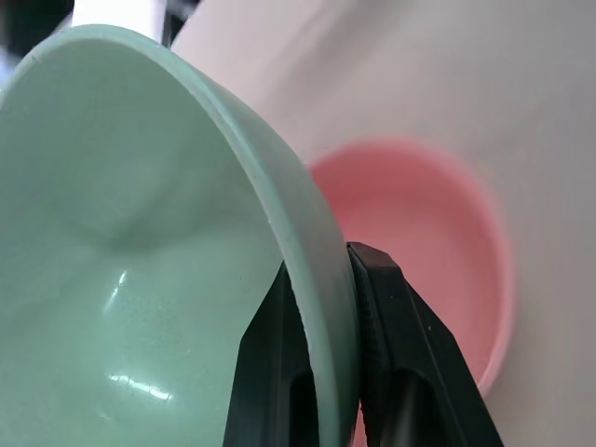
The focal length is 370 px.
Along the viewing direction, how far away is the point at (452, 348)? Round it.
Maybe 0.06m.

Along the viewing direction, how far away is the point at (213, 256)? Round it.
Maybe 0.13m.

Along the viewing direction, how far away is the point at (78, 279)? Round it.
Maybe 0.14m.

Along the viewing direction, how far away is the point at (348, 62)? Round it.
Maybe 0.27m.

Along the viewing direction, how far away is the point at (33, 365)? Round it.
Maybe 0.14m.

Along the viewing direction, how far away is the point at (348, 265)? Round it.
Maybe 0.08m.

